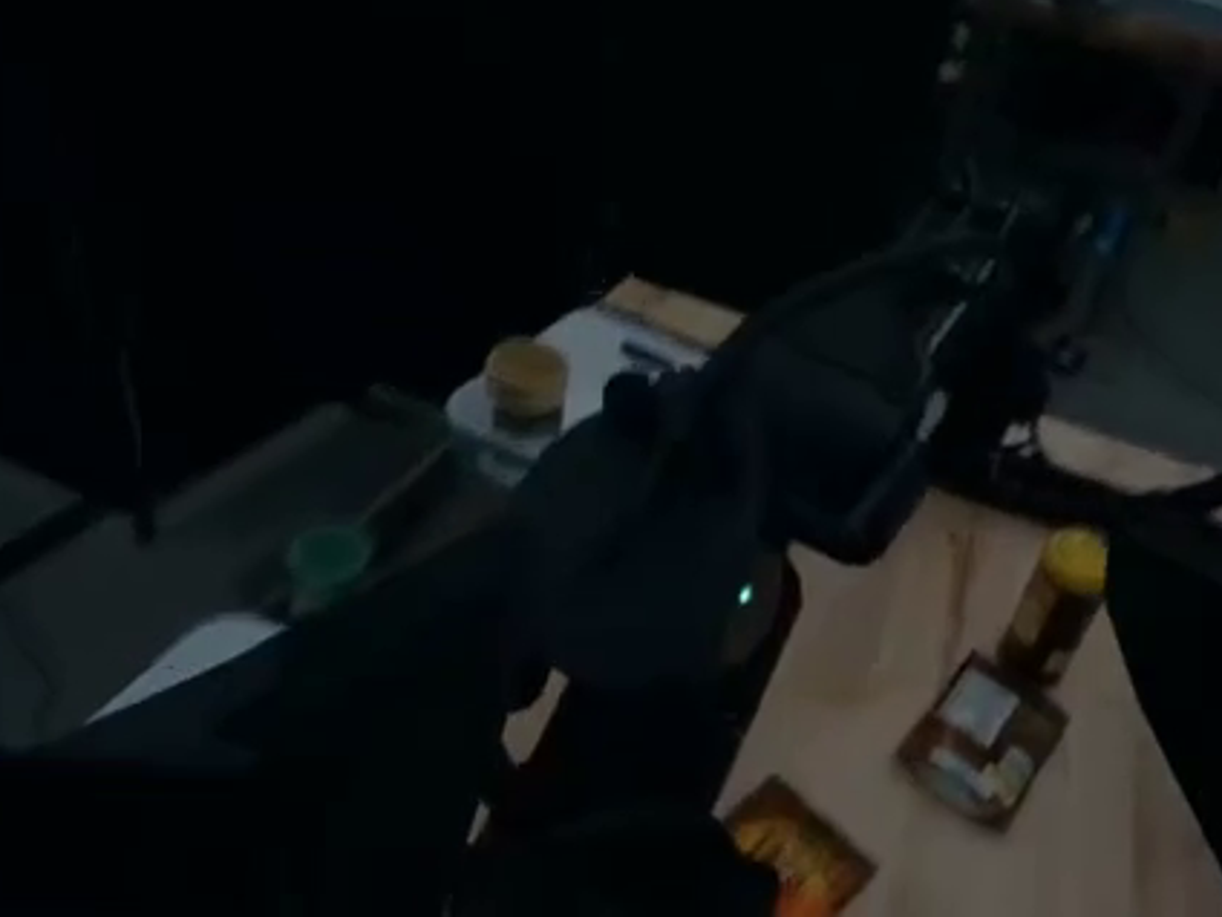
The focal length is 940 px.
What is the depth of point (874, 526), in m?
0.28
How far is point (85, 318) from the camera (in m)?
1.54
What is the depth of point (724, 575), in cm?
21.7
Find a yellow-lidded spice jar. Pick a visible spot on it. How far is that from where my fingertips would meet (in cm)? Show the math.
Where the fingertips would meet: pixel (833, 570), depth ≈ 11.0 cm
Yellow-lidded spice jar: pixel (1064, 595), depth ≈ 60.5 cm
Ahead = object depth - fingertip depth = 60.5 - 11.0 = 49.5 cm
Right of the fingertips ≈ 19.7 cm
Down from the fingertips ≈ 10.3 cm
Straight-line distance = √(ahead² + right² + down²) = √(49.5² + 19.7² + 10.3²) = 54.3 cm
